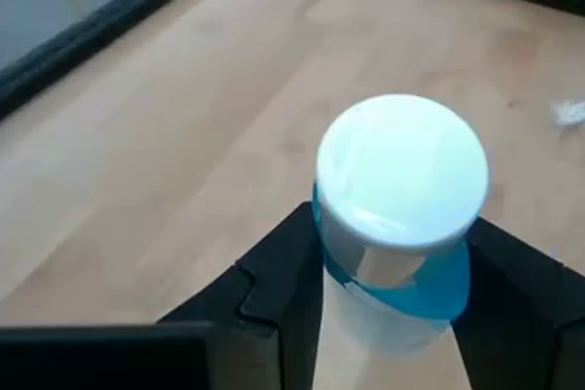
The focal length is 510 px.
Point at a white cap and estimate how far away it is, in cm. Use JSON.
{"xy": [400, 157], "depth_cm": 7.0}
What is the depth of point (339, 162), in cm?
6.8
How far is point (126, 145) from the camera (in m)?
0.35
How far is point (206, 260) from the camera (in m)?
0.29
